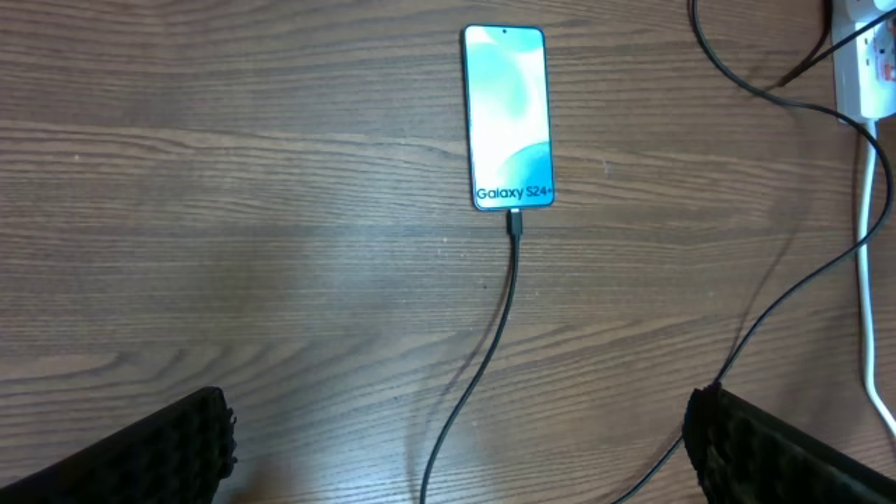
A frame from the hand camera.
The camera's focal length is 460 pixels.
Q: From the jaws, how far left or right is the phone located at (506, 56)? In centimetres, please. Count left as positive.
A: -4.9
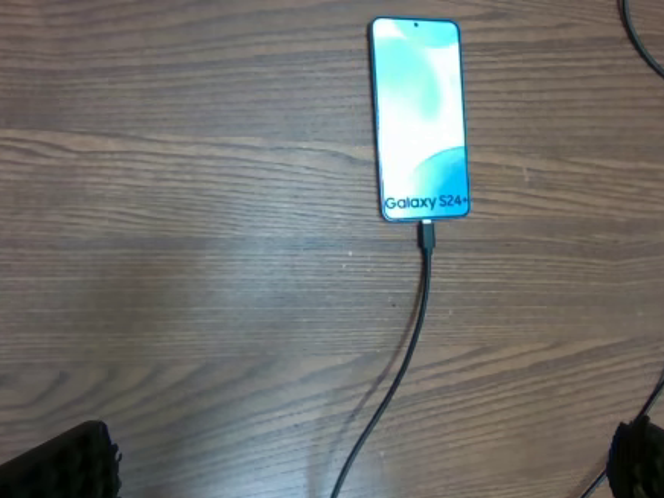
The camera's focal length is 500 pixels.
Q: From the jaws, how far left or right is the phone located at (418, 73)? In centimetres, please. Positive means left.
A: -5.1
